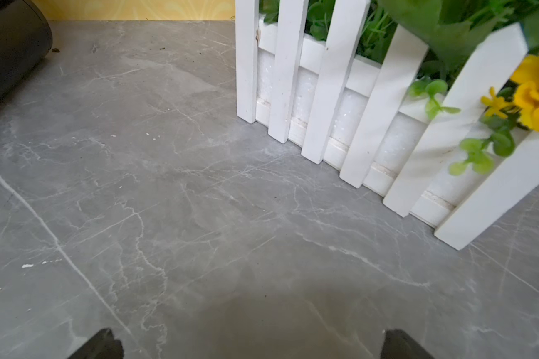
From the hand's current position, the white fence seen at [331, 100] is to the right.
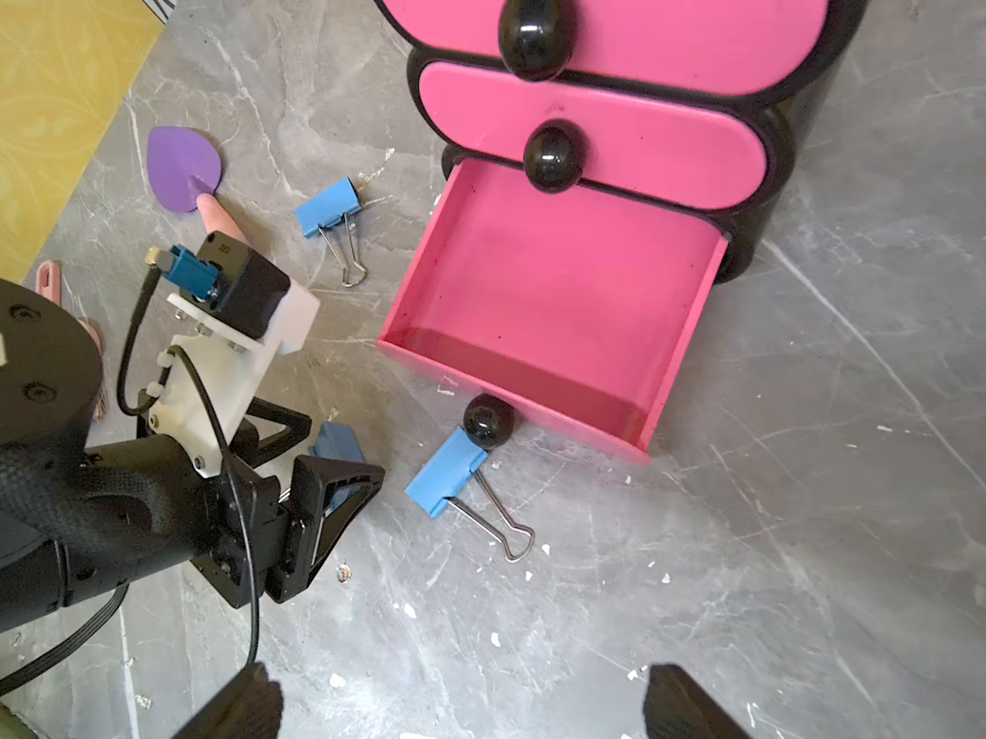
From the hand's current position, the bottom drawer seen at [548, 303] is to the right.
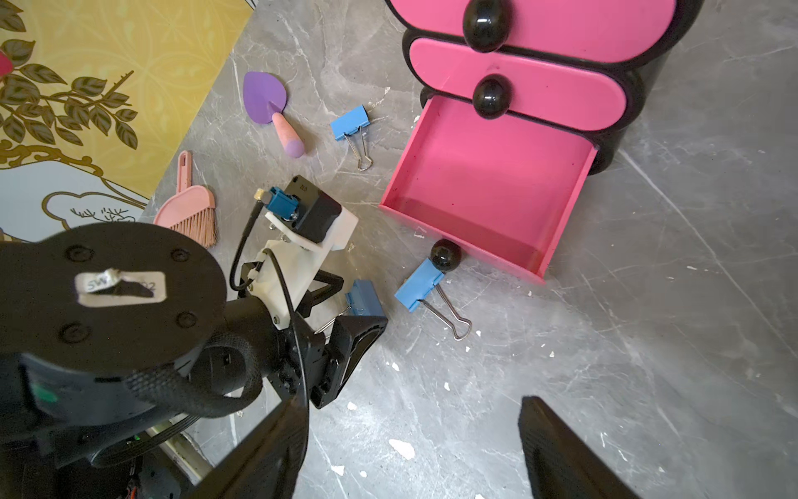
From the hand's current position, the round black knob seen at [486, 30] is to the right.
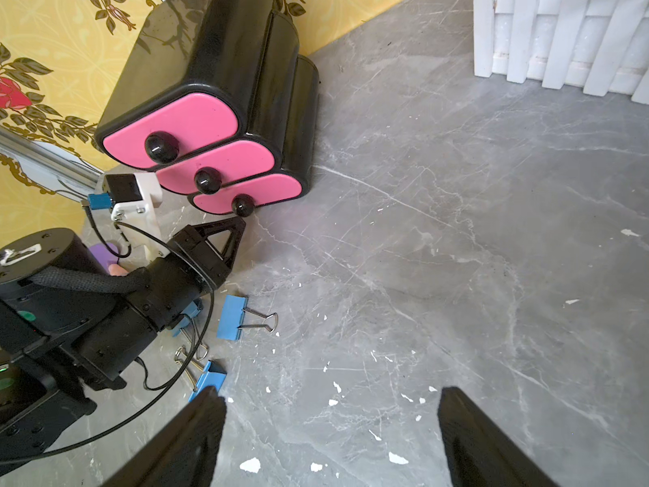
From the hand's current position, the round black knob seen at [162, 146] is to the left.
